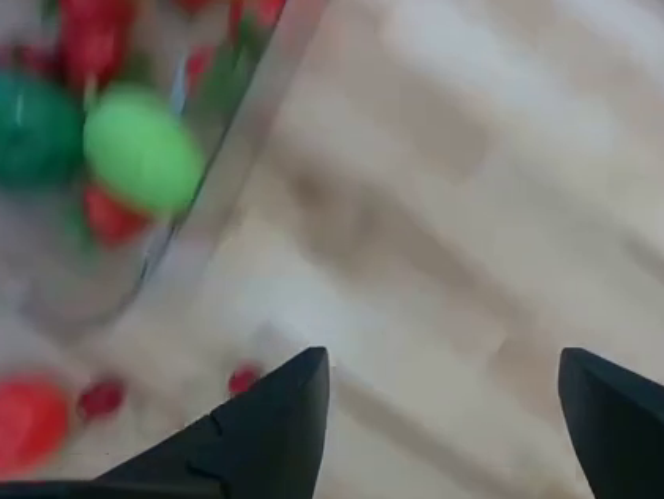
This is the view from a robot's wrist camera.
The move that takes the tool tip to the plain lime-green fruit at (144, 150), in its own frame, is 0.145 metres left, 0.027 metres up and 0.169 metres forward.
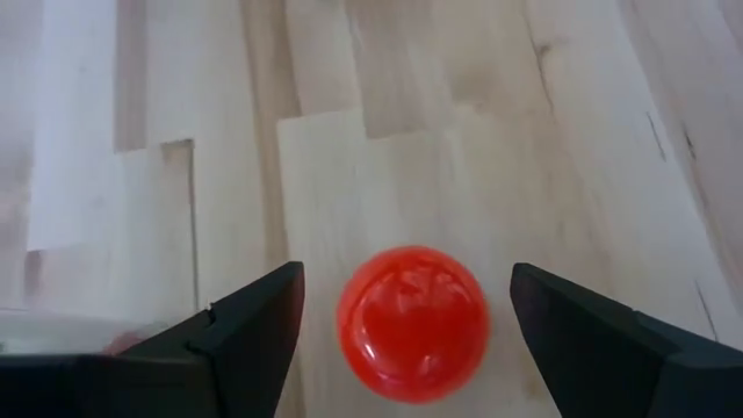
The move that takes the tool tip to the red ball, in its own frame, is 0.002 metres right, 0.018 metres down and 0.008 metres forward.
